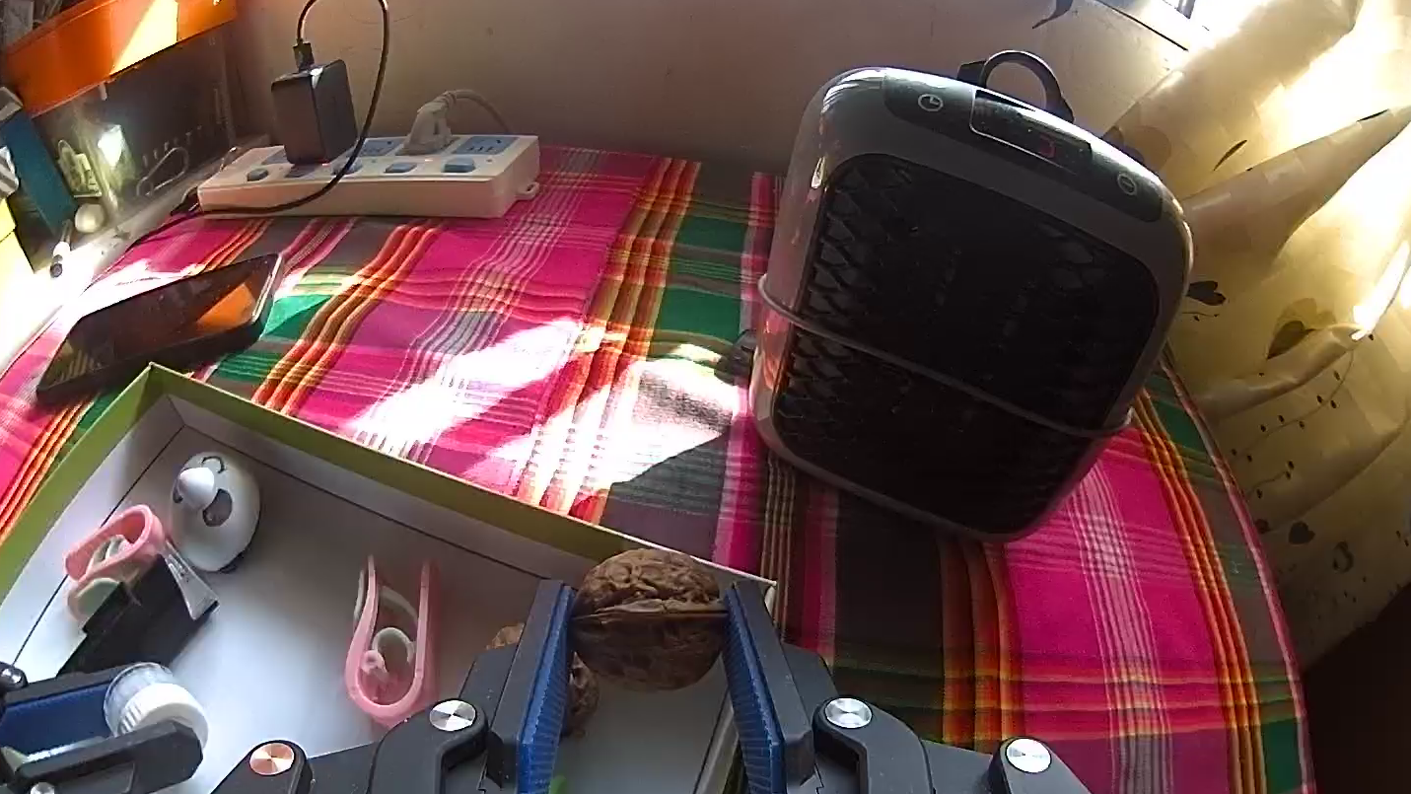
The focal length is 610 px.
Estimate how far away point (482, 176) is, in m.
0.302
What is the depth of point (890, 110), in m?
0.117
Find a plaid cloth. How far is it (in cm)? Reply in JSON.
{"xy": [549, 352], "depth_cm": 24.0}
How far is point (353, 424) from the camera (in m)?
0.210
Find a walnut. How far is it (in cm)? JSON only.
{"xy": [648, 623], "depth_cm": 10.6}
